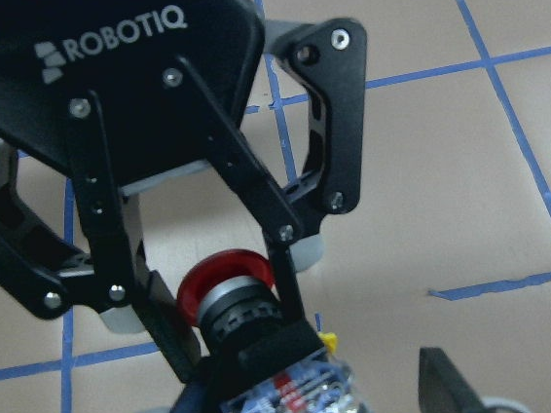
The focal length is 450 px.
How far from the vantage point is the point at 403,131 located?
1.564ft

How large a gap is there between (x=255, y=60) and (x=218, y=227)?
1.104ft

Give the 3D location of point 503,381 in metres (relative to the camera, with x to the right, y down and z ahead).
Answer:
(0.191, 0.146, 0.372)

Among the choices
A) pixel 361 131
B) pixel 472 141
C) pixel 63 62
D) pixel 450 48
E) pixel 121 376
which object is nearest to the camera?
pixel 63 62

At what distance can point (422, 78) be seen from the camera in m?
0.500

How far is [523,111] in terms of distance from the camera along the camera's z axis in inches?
18.46

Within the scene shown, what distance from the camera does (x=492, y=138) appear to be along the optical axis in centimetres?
46.1

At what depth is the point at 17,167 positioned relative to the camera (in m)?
0.144

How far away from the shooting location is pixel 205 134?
13.4cm

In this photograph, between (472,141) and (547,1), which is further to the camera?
(547,1)

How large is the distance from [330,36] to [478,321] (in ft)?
1.125

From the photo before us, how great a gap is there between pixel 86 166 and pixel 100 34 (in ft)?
0.118

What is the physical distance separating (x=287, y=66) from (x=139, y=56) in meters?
0.042

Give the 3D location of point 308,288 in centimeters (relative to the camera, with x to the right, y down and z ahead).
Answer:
(3.1, 7.7, 42.3)

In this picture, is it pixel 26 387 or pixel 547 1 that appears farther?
pixel 547 1

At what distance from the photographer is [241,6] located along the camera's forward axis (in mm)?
124

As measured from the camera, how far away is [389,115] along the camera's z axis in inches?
19.14

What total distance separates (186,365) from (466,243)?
33.5cm

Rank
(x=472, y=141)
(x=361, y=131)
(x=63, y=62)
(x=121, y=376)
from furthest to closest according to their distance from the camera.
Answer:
(x=472, y=141)
(x=121, y=376)
(x=361, y=131)
(x=63, y=62)

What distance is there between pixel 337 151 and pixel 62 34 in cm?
8.4

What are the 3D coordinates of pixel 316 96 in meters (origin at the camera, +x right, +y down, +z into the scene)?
(0.013, -0.034, 0.140)

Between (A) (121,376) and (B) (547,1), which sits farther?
(B) (547,1)

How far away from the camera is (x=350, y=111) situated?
0.464 ft
